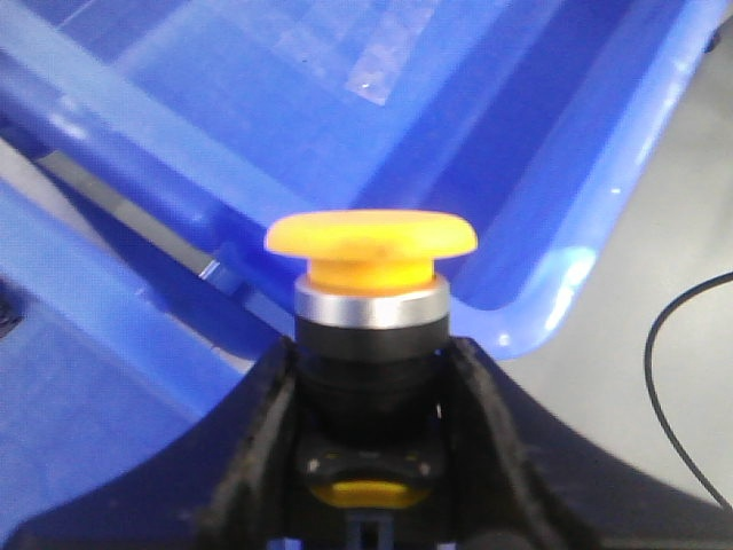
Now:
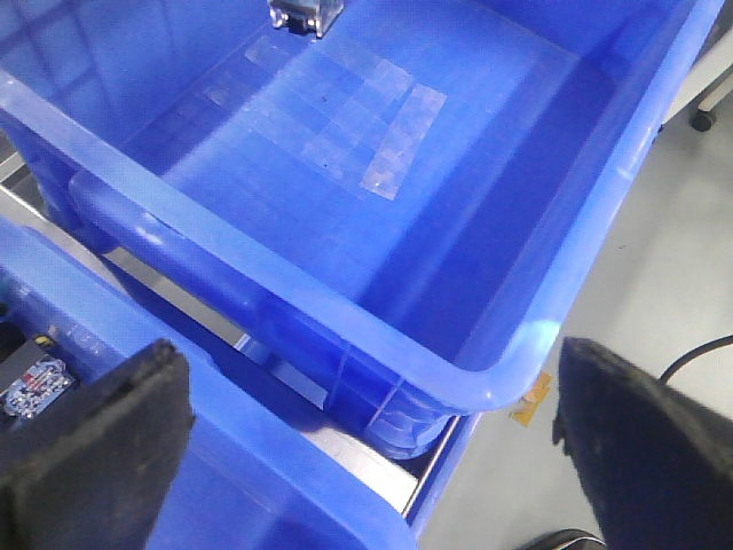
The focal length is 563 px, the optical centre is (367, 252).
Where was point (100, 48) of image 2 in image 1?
out of view
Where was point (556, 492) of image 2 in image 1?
hidden
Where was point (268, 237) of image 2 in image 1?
[236, 145]
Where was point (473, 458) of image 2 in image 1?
hidden
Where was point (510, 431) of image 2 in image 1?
hidden
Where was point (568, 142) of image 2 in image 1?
[586, 44]
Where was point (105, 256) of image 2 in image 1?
[40, 160]
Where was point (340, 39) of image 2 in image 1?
out of view
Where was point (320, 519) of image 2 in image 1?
hidden
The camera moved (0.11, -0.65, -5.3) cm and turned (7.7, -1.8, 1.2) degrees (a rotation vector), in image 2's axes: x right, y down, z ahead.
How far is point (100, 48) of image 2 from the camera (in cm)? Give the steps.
Same point in image 1: out of view, so can't triangulate
Depth ≈ 37.1 cm
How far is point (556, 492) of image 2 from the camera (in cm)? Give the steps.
Same point in image 1: hidden, so can't triangulate
Depth ≈ 112.7 cm
